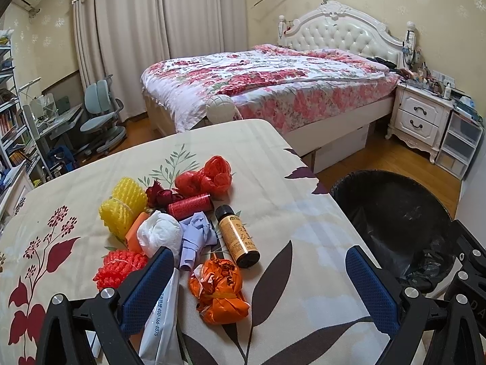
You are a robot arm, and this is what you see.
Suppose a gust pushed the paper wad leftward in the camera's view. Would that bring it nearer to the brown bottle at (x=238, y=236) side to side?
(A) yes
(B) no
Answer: (B) no
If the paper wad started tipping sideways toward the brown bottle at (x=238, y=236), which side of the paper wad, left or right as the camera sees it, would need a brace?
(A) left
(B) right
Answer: (B) right
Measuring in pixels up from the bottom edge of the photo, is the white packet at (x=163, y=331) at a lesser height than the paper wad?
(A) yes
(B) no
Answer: (A) yes
